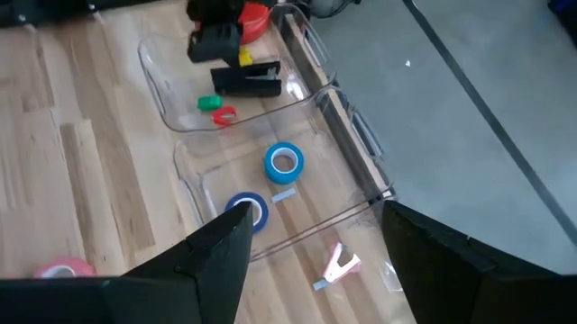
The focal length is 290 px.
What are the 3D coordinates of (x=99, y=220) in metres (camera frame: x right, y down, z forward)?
(-0.277, 0.084, 0.410)

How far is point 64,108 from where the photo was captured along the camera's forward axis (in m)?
0.463

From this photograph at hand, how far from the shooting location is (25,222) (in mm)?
396

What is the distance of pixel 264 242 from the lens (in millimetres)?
431

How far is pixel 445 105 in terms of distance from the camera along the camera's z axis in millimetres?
1685

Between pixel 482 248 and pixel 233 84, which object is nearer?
pixel 482 248

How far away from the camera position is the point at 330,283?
42.1 cm

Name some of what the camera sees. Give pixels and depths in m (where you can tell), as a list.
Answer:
- small yellow stapler (243, 57)
- black stapler (248, 81): 0.492 m
- pink stapler remover (338, 264): 0.433 m

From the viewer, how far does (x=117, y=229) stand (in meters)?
0.409

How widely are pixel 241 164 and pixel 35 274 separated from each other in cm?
29.6

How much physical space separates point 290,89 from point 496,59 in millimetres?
1975

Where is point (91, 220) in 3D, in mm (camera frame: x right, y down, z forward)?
(-288, 82, 409)

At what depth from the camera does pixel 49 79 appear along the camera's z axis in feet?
1.565

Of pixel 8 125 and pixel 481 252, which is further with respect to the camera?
pixel 8 125

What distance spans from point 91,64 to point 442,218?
1.493m

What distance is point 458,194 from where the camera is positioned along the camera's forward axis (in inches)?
58.47

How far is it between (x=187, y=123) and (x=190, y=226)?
0.171 meters

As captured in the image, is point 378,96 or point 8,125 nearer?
point 8,125
